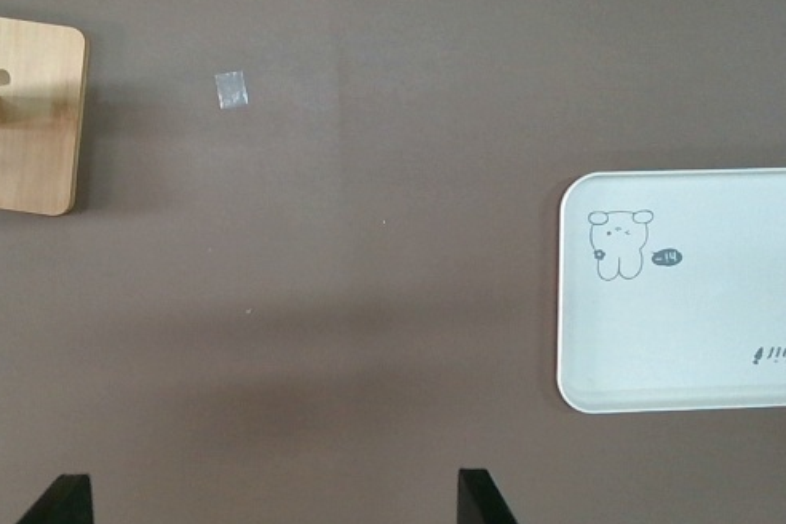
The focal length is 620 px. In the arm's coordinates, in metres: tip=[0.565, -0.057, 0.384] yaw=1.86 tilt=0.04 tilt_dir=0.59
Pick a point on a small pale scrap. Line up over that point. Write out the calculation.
Small pale scrap: at (234, 96)
Spot straight below the gripper: (302, 267)
Offset right in the picture ≈ -0.056 m
Offset up in the picture ≈ 0.150 m
Picture right, in the arm's axes = (cos(yaw), sin(yaw)) = (cos(1.86), sin(1.86)) = (-0.285, 0.958)
Picture up, in the arm's axes = (-sin(yaw), cos(yaw)) = (-0.958, -0.285)
Move = offset right * picture right + offset up * picture up = -0.056 * (-0.285, 0.958) + 0.150 * (-0.958, -0.285) = (-0.128, -0.096) m
Target = tip + move = (0.565, -0.057) + (-0.128, -0.096) = (0.437, -0.153) m
Distance to move = sqrt((-0.128)^2 + (-0.096)^2) = 0.160 m
Lined up before moving (within 0.02 m)? 0.160 >= 0.02, so no
